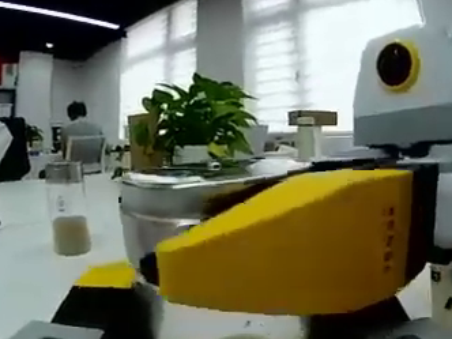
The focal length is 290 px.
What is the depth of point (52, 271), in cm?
25.8
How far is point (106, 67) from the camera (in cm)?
448.7
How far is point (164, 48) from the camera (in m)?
3.58
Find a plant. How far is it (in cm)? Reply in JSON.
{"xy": [204, 113], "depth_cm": 87.1}
